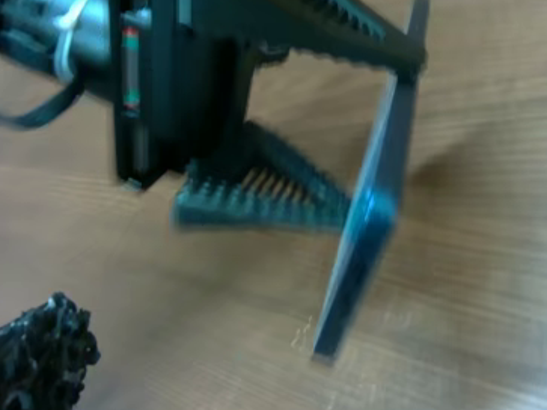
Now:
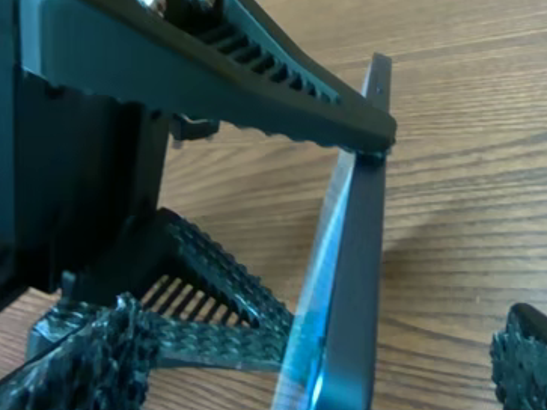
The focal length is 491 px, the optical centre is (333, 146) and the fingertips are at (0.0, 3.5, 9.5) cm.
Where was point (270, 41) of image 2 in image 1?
out of view
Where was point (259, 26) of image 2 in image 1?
out of view
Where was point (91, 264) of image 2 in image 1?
[206, 157]
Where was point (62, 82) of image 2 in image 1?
[202, 29]
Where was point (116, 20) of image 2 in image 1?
out of view
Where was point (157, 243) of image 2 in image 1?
[248, 144]
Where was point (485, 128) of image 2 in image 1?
[518, 60]
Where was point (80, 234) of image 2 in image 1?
[203, 134]
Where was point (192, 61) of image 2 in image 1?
[286, 12]
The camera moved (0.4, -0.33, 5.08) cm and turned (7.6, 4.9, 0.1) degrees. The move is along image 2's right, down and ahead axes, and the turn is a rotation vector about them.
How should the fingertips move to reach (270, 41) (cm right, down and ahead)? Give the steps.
In image 1: out of view, so can't triangulate
Depth ~ 12.4 cm
Right of the camera = (x - centre x) * depth / focal length = (270 - 333) * 12.4 / 491 = -1.6 cm
Down from the camera = (y - centre y) * depth / focal length = (41 - 146) * 12.4 / 491 = -2.7 cm
From the fingertips = (right, down, depth) - fingertips = (-1.6, -2.7, 12.4) - (0.0, 3.5, 9.5) = (-1.6, -6.2, 2.9) cm
If I closed now, would that point be between the fingertips? no
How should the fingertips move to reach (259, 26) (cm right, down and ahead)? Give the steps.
In image 1: out of view, so can't triangulate
Depth ~ 12.6 cm
Right of the camera = (x - centre x) * depth / focal length = (259 - 333) * 12.6 / 491 = -1.9 cm
Down from the camera = (y - centre y) * depth / focal length = (26 - 146) * 12.6 / 491 = -3.1 cm
From the fingertips = (right, down, depth) - fingertips = (-1.9, -3.1, 12.6) - (0.0, 3.5, 9.5) = (-1.9, -6.6, 3.1) cm
If I closed now, would that point be between the fingertips? no
